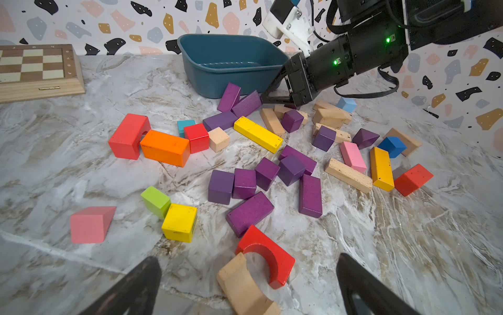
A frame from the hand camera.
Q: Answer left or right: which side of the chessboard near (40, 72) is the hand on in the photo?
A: right
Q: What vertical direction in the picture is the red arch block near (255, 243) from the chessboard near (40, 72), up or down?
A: down
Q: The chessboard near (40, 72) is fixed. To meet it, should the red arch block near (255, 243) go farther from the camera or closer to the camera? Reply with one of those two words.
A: farther
